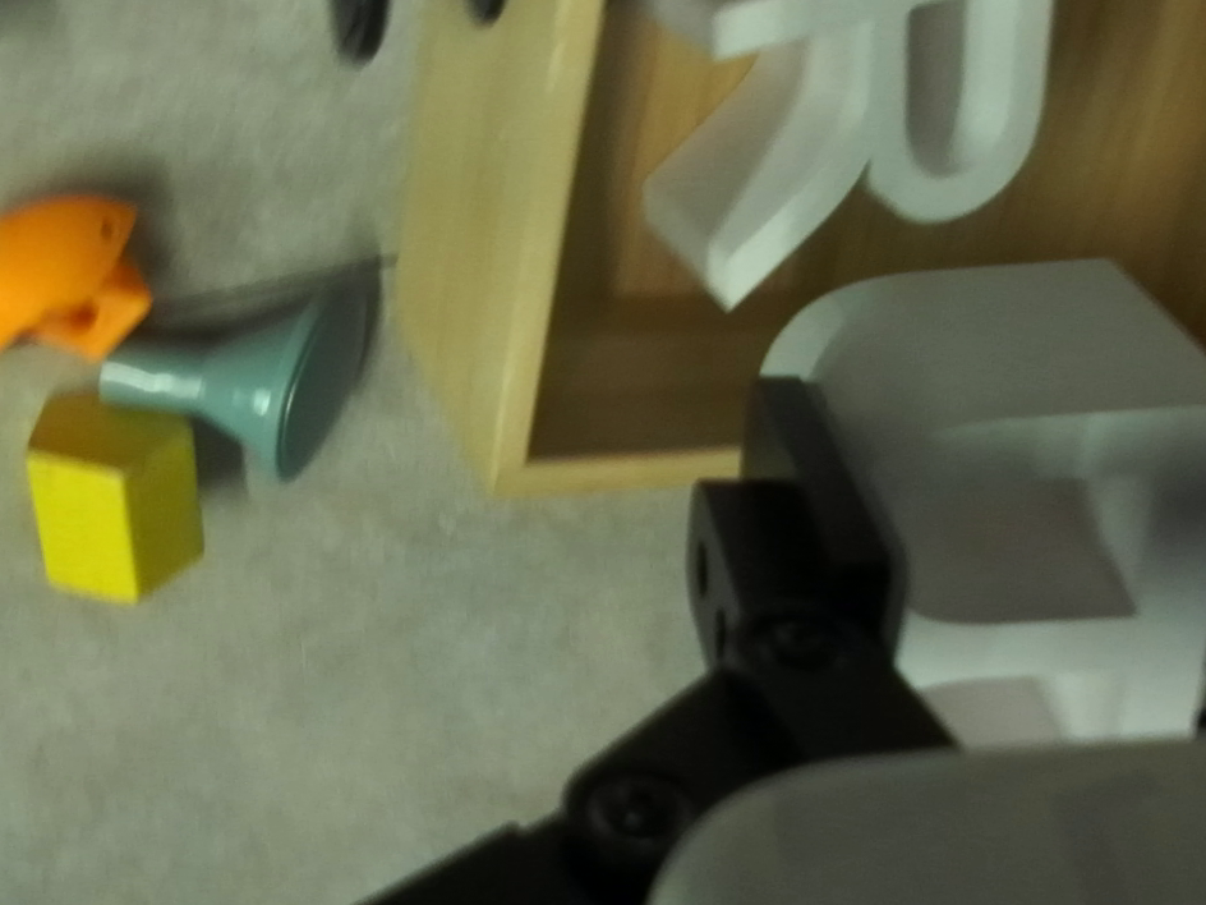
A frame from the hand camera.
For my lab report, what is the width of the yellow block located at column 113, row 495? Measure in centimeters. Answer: 4.0 cm
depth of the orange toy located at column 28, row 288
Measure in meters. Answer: 0.309 m
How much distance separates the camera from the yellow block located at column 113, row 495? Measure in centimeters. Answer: 33.1 cm
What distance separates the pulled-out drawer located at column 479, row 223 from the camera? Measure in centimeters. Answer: 22.7 cm
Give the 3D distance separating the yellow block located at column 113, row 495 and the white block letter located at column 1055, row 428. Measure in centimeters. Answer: 23.8 cm
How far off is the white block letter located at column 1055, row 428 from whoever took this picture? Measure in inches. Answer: 5.7 in
